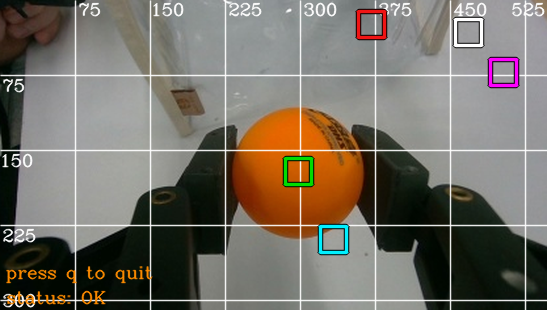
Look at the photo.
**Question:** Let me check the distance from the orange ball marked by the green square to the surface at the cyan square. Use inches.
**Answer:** 5.8

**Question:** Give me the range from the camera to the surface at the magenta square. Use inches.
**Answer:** 9.3

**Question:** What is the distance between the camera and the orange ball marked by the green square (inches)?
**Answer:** 3.2

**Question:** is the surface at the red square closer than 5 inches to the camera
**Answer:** No.

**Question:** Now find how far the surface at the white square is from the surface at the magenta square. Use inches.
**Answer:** 1.9

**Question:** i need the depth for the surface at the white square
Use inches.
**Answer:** 9.9

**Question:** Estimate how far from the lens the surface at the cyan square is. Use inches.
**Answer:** 8.3

